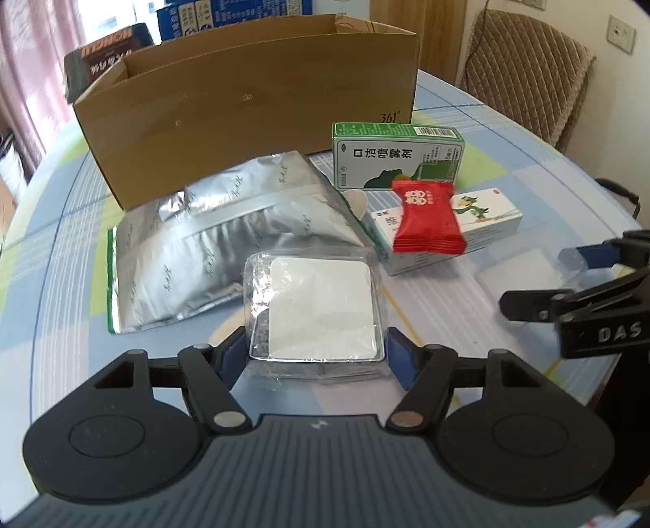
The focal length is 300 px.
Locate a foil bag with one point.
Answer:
(211,248)

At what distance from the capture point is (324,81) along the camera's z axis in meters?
0.234

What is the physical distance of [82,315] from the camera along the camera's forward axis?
17.6 cm

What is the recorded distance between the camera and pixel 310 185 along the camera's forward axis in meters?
0.183

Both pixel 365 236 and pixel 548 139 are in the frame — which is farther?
pixel 548 139

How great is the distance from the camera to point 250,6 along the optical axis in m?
0.360

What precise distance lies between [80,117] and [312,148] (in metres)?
0.219

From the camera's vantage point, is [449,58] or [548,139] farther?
[449,58]

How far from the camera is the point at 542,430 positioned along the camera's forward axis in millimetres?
46

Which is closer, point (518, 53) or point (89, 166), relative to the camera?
point (89, 166)

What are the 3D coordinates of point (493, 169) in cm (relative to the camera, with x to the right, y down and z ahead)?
(19.0, -10.1, 28.6)

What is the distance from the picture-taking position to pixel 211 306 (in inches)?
6.69

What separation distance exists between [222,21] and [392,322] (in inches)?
20.09

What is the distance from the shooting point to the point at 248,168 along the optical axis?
0.584 ft

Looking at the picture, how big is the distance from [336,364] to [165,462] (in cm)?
8.9

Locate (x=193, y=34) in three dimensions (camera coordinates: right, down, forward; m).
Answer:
(-0.167, -0.300, 0.292)

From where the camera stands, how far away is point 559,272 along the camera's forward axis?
0.642 feet

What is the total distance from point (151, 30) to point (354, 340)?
0.561 meters
